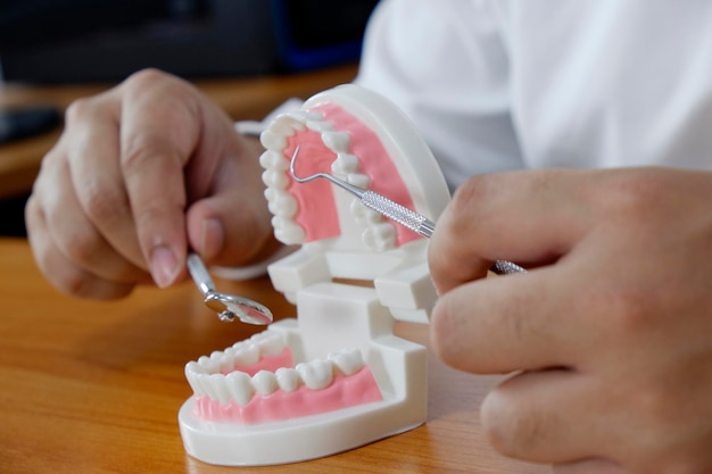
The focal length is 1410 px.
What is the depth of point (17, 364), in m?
0.59
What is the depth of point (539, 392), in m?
0.39
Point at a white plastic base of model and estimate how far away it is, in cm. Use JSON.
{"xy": [336, 424], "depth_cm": 45.5}
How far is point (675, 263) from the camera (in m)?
0.38
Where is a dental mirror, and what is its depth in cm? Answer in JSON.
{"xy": [225, 300], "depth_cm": 52.1}
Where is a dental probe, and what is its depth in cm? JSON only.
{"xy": [391, 209], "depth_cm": 44.8}
